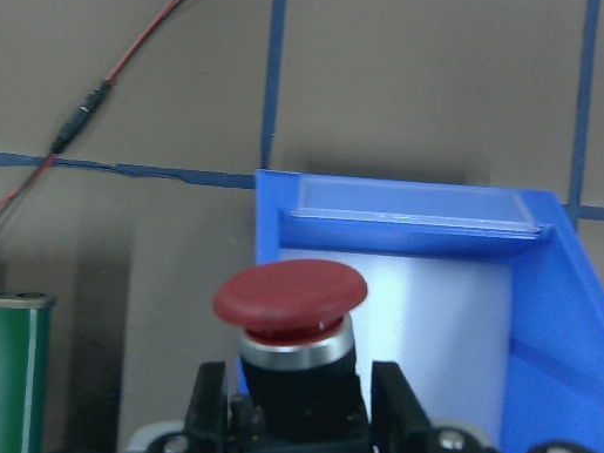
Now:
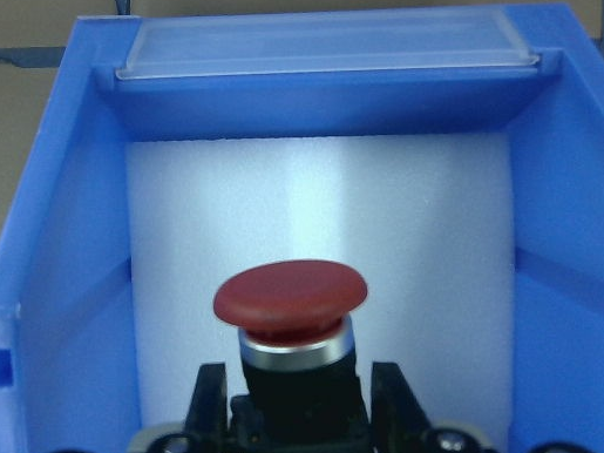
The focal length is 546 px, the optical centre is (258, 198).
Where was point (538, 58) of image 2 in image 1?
[540, 229]
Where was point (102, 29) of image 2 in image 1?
[277, 180]
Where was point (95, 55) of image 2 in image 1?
[278, 199]
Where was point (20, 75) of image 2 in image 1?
[186, 189]
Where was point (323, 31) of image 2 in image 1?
[412, 196]
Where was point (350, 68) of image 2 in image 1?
[430, 223]
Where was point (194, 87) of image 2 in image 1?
[336, 225]
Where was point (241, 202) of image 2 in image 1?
hidden
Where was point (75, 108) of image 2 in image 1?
[276, 236]
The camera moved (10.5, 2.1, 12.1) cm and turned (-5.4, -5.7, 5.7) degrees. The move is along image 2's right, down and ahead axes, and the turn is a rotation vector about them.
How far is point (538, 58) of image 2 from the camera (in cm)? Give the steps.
Same point in image 1: (540, 229)
Lens distortion: small
Without the rotation = (540, 229) rotated by (5.4, 5.7, -5.7) degrees = (612, 145)
Parallax in y = 145 − 58 = 87 px
Pixels from centre = 145 − 198 = -53 px
Depth = (focal length × move down − pixels from centre × move ahead) ÷ parallax = (546 × 2.1 − (-53) × 12.1) ÷ 87 = (1146.6 − (-641.3)) ÷ 87 = 1787.9 ÷ 87 = 20.6 cm
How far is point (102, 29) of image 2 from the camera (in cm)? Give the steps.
Same point in image 1: (277, 180)
Lens distortion: small
Without the rotation = (277, 180) rotated by (5.4, 5.7, -5.7) degrees = (328, 123)
Parallax in x = 328 − 102 = 226 px
Pixels from centre = 328 − 258 = 70 px
Depth = (focal length × move right − pixels from centre × move ahead) ÷ parallax = (546 × 10.5 − 70 × 12.1) ÷ 226 = (5733 − 847) ÷ 226 = 4886 ÷ 226 = 21.6 cm
